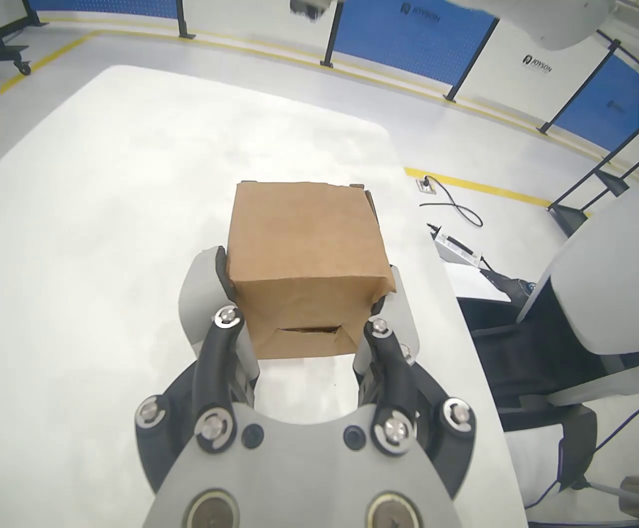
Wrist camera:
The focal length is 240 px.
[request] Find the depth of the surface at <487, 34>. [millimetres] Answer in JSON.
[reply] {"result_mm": 2048}
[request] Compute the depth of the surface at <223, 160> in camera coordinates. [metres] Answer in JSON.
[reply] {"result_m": 0.347}
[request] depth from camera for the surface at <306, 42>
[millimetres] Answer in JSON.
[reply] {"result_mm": 2213}
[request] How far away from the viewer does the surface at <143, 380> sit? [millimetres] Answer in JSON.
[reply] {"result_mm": 180}
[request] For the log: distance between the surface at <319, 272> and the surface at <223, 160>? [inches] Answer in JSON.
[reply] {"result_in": 12.4}
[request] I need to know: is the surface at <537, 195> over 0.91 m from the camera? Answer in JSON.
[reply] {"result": true}
